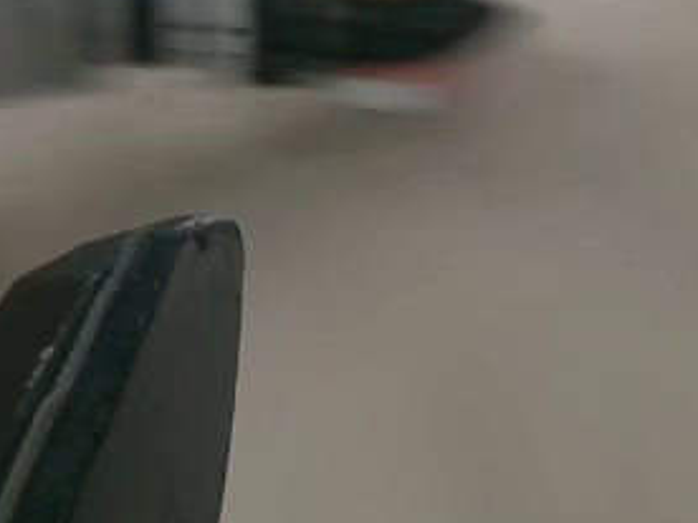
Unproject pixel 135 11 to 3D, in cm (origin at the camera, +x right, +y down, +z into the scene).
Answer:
(-6.8, -8.0, 32.2)

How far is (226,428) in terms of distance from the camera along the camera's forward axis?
0.310 ft

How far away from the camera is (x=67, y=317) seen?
7.2 cm

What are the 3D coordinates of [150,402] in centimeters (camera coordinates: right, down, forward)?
(-1.3, 1.0, 7.2)

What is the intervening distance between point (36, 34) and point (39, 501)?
0.274 metres

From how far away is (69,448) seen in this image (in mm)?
63

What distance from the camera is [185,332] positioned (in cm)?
8.2

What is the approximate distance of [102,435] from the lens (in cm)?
6.4

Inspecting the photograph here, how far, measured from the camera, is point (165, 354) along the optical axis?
2.99 inches

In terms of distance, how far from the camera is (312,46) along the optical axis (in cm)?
33.5

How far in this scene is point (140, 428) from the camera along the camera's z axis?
7.0cm

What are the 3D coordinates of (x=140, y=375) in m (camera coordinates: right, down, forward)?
(-0.014, 0.007, 0.070)

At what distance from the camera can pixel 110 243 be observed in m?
0.082

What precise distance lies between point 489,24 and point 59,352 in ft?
0.967
